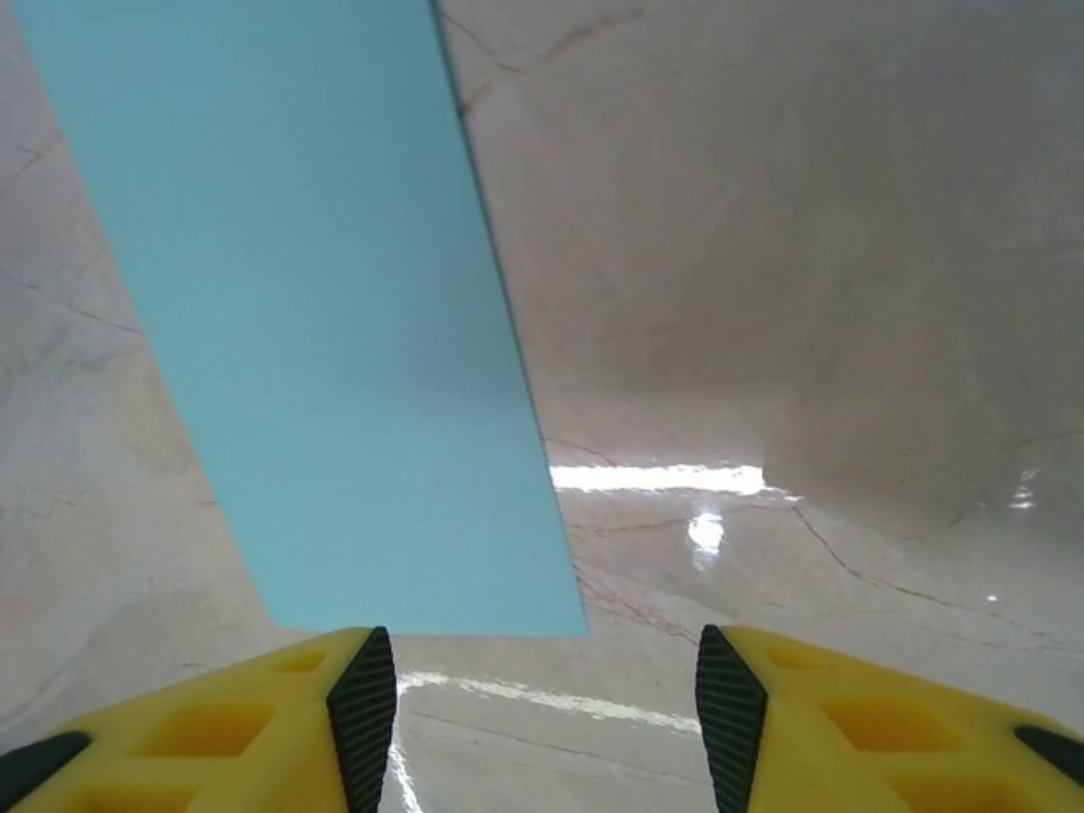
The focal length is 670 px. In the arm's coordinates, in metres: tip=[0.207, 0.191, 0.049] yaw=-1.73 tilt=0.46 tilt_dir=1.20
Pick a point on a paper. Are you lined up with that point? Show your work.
Paper: pixel (324, 324)
Where the gripper would land: (639, 519)
Offset right in the image ≈ -0.072 m
Offset up in the image ≈ 0.033 m
Image right, in the arm's axes = (cos(yaw), sin(yaw)) = (cos(-1.73), sin(-1.73)) = (-0.159, -0.987)
Image up, in the arm's axes = (-sin(yaw), cos(yaw)) = (0.987, -0.159)
Move = offset right * image right + offset up * image up = -0.072 * (-0.159, -0.987) + 0.033 * (0.987, -0.159) = (0.044, 0.066) m
Goal = tip + move = (0.207, 0.191) + (0.044, 0.066) = (0.251, 0.257) m
Distance to move = sqrt(0.044^2 + 0.066^2) = 0.079 m
Lined up (within 0.02 m)? 0.079 >= 0.02, so no
